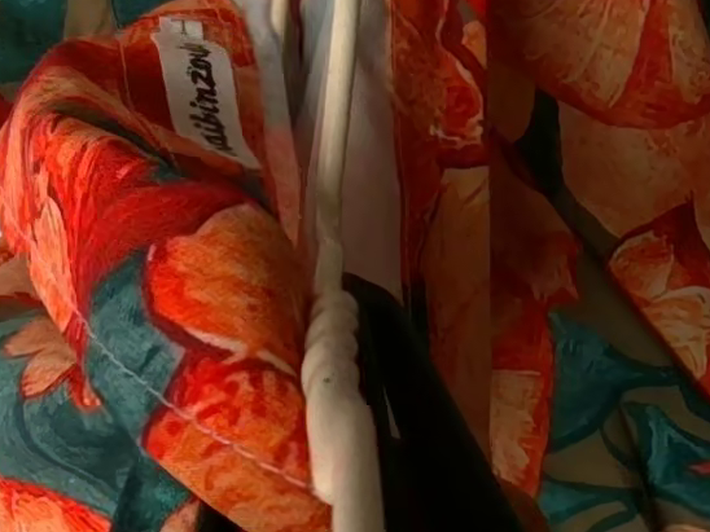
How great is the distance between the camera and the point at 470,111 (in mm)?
179

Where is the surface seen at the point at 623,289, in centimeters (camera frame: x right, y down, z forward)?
(8.4, 0.8, 27.9)

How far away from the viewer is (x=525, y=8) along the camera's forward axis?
25.6cm

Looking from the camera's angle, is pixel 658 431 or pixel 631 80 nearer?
pixel 631 80

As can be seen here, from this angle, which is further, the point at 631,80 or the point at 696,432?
the point at 696,432

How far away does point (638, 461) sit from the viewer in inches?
11.62

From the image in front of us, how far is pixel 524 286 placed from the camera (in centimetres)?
27.8

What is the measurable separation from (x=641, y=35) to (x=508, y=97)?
0.039 meters

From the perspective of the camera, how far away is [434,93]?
17.6 centimetres

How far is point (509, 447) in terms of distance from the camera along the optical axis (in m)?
0.290

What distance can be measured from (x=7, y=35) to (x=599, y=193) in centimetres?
18.1

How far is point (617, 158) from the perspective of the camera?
265mm

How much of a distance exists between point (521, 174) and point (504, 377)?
0.068 m

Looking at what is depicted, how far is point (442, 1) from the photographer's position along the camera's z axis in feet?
0.597

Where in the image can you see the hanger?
[336, 126]

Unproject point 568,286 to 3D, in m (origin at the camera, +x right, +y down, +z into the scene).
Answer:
(0.066, 0.007, 0.278)

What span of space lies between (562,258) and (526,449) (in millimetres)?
67
